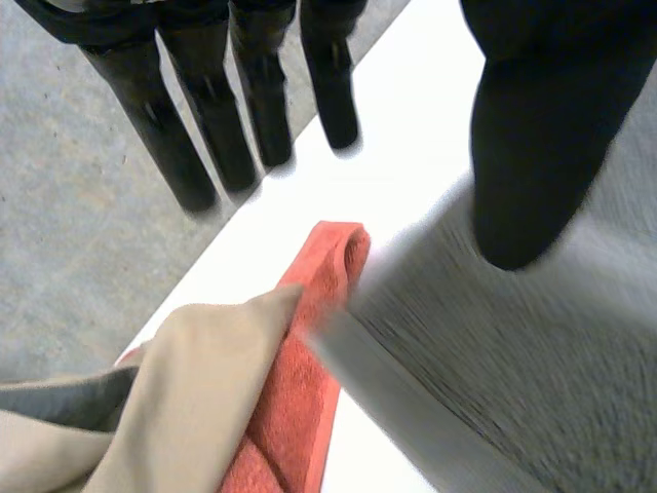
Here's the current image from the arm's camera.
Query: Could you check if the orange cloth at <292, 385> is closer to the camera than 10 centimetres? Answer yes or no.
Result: No
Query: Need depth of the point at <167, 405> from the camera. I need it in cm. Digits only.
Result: 20
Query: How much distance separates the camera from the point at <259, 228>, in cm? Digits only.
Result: 46
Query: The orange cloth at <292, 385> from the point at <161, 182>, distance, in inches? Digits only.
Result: 16
